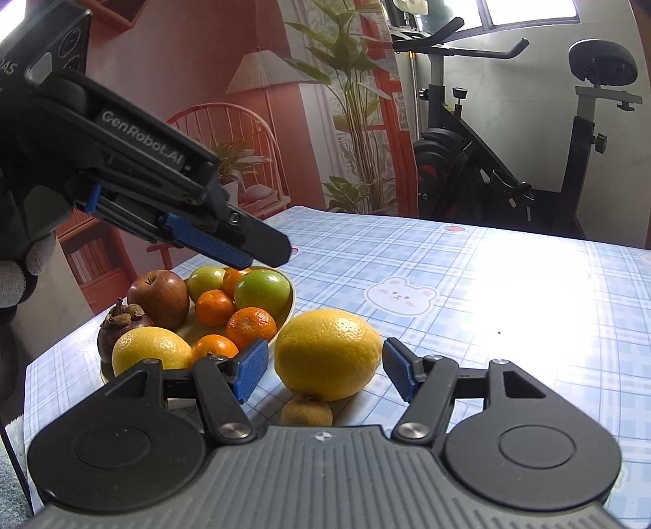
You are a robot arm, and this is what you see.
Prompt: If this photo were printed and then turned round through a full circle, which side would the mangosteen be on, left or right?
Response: Left

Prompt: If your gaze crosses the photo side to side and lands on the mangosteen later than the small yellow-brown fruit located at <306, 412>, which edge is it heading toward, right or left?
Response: Left

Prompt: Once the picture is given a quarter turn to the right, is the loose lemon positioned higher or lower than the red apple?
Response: Lower

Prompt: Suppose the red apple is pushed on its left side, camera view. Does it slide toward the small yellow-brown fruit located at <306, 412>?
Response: Yes

